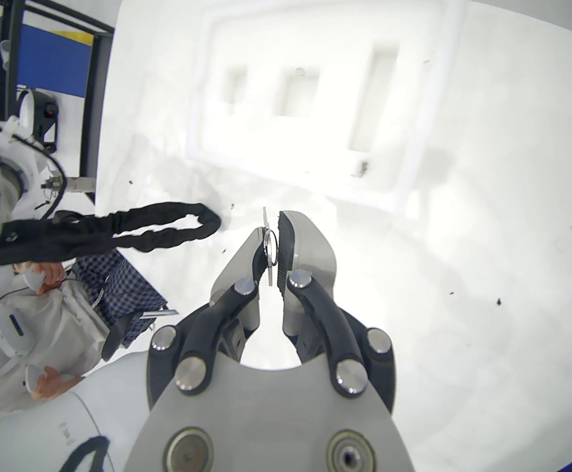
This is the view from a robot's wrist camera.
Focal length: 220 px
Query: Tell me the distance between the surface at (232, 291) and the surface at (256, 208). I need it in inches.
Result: 9.9 inches.
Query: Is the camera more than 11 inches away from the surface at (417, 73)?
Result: No.
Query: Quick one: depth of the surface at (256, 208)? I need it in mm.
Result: 329 millimeters.
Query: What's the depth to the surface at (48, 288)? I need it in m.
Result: 0.728 meters.
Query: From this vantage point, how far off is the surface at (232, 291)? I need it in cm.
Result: 8.3 centimeters.
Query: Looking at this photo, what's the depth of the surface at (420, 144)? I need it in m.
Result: 0.193 meters.
